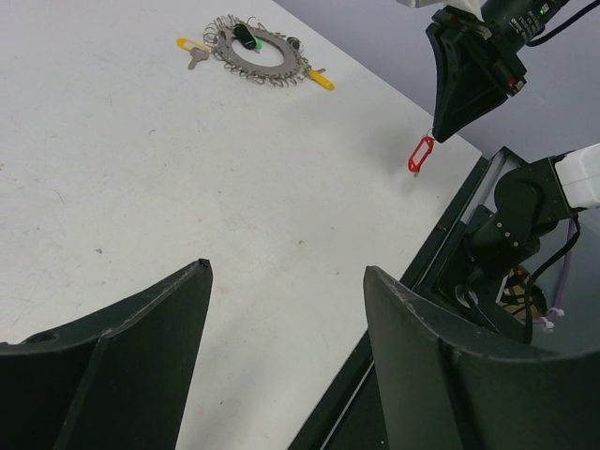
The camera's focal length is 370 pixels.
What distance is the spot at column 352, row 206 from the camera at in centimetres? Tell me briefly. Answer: Estimated at 44.7 centimetres.
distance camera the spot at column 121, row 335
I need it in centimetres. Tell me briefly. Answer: About 7.8 centimetres from the camera.
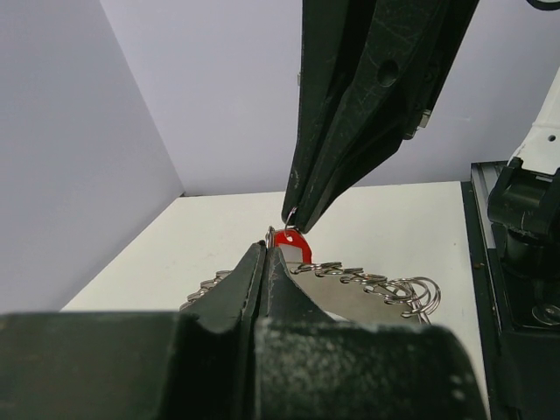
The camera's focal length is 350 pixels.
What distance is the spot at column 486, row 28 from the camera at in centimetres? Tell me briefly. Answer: Estimated at 55.7 centimetres.
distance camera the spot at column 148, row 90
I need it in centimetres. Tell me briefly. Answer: About 85.3 centimetres from the camera.
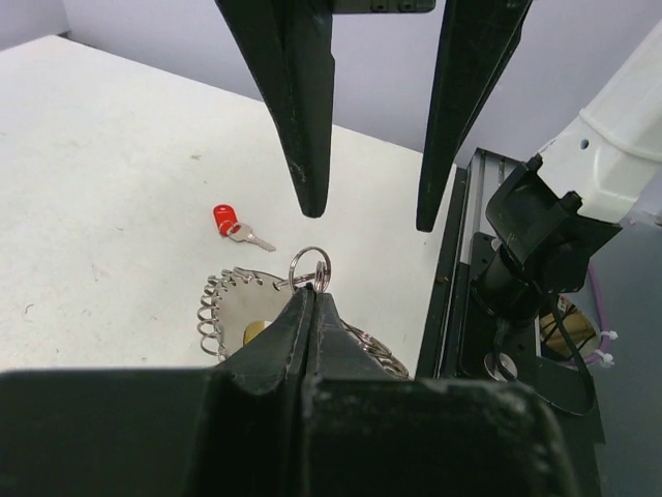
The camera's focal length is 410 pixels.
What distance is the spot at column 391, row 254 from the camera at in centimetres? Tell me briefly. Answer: Estimated at 44.3 centimetres.
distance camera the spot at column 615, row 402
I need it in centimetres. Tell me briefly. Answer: About 35.9 centimetres from the camera.
